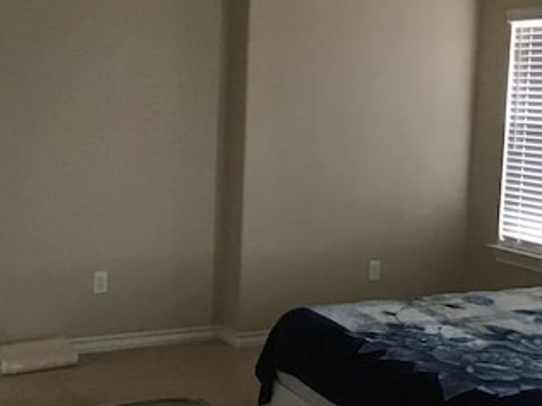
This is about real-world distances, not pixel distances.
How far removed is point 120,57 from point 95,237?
0.98m

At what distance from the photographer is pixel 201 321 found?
226 inches

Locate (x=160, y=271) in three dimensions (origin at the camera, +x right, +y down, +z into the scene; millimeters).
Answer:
(-618, 383, 5581)

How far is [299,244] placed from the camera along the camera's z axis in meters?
5.68

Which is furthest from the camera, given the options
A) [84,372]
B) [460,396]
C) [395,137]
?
[395,137]

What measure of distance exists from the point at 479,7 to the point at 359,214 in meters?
1.51

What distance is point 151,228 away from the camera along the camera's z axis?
5.52 meters

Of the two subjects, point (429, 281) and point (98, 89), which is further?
point (429, 281)

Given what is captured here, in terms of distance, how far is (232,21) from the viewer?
554cm

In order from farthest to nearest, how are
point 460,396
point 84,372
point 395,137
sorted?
point 395,137
point 84,372
point 460,396

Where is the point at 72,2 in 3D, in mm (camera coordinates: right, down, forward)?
(-1021, -1036, 5137)

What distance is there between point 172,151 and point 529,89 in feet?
6.92

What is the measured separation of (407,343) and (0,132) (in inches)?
96.7

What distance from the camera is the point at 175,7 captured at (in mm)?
5417

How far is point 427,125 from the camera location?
6.04m

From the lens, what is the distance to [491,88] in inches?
238

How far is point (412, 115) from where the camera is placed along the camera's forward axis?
5971 mm

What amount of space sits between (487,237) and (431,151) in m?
0.64

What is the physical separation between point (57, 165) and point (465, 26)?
2.63 m

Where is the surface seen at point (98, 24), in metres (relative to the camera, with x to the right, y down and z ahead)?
(-0.90, -0.94, 5.22)

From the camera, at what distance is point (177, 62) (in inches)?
215

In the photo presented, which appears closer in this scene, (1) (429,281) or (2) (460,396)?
(2) (460,396)
